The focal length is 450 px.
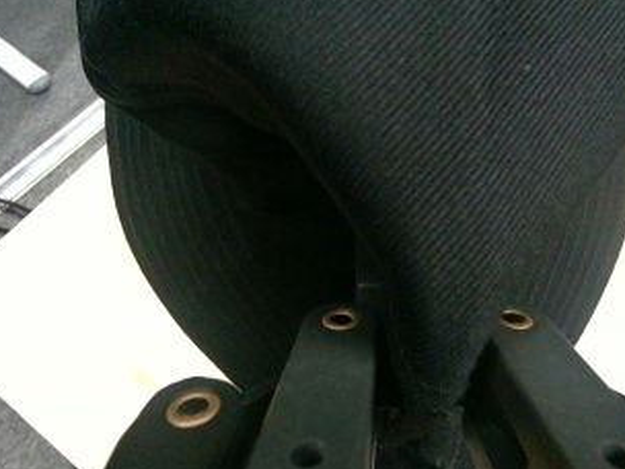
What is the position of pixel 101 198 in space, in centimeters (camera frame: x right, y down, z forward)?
(-21.7, -3.7, 48.7)

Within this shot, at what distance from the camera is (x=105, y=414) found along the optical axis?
40.2cm

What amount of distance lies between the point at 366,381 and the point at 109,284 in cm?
43.4

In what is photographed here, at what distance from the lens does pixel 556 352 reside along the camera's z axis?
0.219 ft

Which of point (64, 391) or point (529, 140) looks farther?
point (64, 391)

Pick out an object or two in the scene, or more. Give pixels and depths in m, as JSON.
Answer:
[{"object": "black cloth", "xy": [418, 194], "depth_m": 0.059}]

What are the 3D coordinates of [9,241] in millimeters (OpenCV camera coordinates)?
(-300, 7, 477)

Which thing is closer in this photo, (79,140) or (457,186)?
(457,186)

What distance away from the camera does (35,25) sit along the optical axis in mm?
1484

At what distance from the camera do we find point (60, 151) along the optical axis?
1287mm

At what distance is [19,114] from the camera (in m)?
1.348

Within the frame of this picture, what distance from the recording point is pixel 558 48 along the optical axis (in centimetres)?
5.6

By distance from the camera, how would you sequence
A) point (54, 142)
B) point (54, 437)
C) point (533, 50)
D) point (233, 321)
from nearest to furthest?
point (533, 50) < point (233, 321) < point (54, 437) < point (54, 142)

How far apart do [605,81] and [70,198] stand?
0.521m

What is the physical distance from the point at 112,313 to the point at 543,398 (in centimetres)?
44.0

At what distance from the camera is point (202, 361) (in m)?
0.411

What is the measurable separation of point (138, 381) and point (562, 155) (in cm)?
42.1

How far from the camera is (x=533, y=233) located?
0.061 m
